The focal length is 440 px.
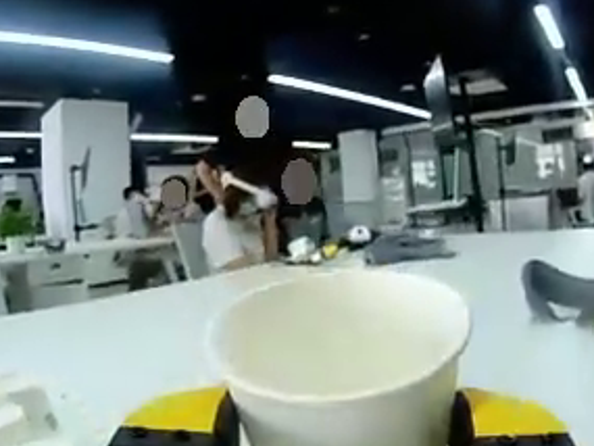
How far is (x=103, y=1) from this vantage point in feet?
9.450

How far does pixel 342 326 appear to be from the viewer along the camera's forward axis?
13.2cm

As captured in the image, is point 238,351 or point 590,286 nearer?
point 238,351

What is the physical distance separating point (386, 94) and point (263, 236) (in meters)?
4.044

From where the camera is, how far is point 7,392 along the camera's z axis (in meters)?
0.278

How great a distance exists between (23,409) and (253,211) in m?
1.657

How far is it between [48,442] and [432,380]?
240mm

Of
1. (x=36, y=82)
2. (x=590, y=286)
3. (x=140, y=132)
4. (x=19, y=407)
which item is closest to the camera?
(x=19, y=407)

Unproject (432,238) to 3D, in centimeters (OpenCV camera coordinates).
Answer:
(42.1, 5.2, 133.3)

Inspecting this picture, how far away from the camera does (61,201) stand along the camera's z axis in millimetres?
4467

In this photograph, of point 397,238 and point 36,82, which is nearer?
point 397,238

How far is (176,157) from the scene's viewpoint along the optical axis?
543.8cm

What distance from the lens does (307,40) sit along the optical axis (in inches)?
158.92

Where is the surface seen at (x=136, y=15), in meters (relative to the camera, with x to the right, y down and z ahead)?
(-1.381, -1.673, 3.205)

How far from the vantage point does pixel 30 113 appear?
4.916 metres

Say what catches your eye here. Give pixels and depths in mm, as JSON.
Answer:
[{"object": "paper cup", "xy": [340, 411], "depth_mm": 85}]

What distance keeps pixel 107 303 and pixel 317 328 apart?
1.019 m

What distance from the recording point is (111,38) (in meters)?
3.508
